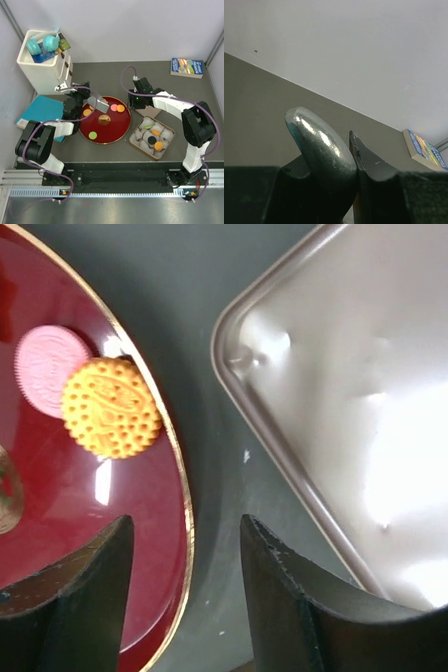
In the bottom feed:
### What's the remaining forward stroke to the orange cookie located at 111,408? I need it in centimeters. Answer in JSON.
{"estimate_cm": 6.0}

### Fingertips to the silvery tin lid located at 377,406, what's the distance? I need it in centimeters. Answer in JSON.
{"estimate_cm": 9.3}

